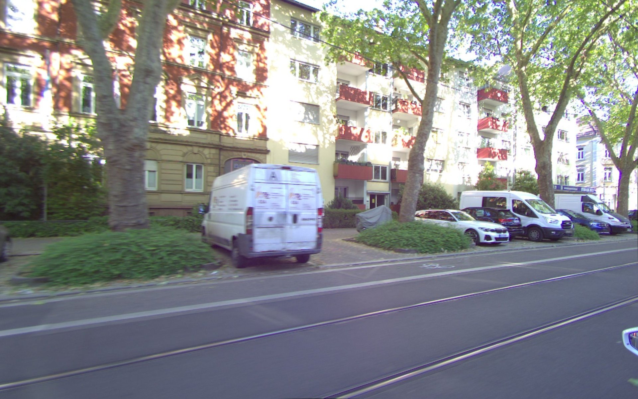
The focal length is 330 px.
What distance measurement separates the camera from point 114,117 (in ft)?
24.4

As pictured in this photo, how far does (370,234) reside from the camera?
42.3 feet

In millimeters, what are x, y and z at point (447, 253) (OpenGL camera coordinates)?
(4288, -1701, -11151)

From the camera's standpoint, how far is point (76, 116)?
16280mm

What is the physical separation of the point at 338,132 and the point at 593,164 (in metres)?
49.8

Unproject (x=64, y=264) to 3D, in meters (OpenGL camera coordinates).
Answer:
(-4.91, -1.15, -6.26)

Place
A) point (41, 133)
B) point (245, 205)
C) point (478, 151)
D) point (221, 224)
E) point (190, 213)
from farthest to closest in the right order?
point (478, 151) → point (190, 213) → point (41, 133) → point (221, 224) → point (245, 205)

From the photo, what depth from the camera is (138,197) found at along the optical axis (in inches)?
322

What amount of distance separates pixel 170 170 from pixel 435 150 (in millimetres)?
22346

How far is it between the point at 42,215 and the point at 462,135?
106 feet

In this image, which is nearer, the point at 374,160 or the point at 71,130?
the point at 71,130

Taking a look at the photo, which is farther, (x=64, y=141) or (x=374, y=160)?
(x=374, y=160)

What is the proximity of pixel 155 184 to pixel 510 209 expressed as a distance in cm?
1919

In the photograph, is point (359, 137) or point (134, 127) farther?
point (359, 137)

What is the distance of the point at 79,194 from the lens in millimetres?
13776

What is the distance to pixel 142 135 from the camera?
7.76m

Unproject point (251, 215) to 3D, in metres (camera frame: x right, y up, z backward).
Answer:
(-1.59, -0.31, -7.47)

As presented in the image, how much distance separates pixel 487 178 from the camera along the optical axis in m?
29.2

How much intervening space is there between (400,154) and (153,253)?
82.7ft

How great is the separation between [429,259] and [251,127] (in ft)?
49.7

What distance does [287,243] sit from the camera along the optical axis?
7948 mm

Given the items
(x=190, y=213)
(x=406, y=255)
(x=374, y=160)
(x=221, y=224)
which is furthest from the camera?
(x=374, y=160)

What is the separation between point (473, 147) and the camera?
32793mm
